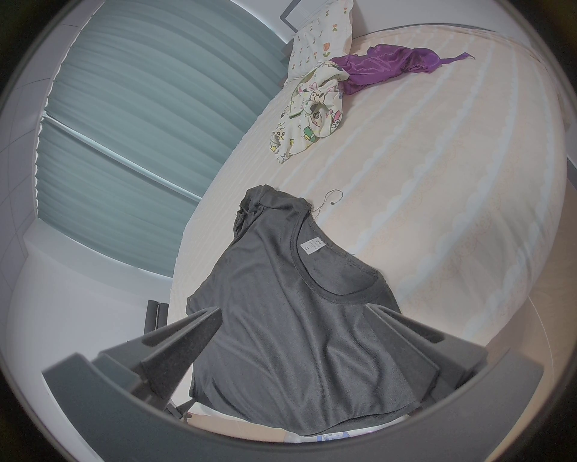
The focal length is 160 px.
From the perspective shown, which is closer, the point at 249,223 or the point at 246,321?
the point at 246,321

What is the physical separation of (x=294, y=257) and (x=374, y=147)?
22.2 centimetres

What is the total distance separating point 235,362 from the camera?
24.3 centimetres

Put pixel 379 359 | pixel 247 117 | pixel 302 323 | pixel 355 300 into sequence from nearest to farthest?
pixel 379 359, pixel 355 300, pixel 302 323, pixel 247 117

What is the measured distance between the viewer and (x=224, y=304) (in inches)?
13.78

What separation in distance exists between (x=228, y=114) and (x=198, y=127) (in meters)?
0.308

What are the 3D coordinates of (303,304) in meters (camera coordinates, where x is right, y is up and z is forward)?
(0.020, -0.096, 0.195)

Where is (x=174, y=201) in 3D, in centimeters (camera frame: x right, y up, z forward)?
(-127.7, 33.7, 148.9)

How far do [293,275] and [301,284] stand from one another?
2.1cm

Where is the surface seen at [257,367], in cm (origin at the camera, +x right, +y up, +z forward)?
(-5.0, -22.5, 20.6)

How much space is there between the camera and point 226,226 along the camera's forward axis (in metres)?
0.525

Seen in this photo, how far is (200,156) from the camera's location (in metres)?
1.332

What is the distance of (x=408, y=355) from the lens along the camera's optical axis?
4.3 centimetres

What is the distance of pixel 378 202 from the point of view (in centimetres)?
18.6

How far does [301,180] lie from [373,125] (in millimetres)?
179

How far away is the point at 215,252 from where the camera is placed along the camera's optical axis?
52.0cm

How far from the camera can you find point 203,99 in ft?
3.314

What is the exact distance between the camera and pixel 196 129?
116.2 centimetres

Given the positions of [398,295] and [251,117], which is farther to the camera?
[251,117]

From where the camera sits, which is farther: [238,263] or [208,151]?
[208,151]

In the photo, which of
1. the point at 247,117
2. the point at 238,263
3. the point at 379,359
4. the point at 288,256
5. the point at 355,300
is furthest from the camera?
the point at 247,117

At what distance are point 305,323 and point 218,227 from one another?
52.0 cm

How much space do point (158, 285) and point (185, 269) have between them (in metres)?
1.901
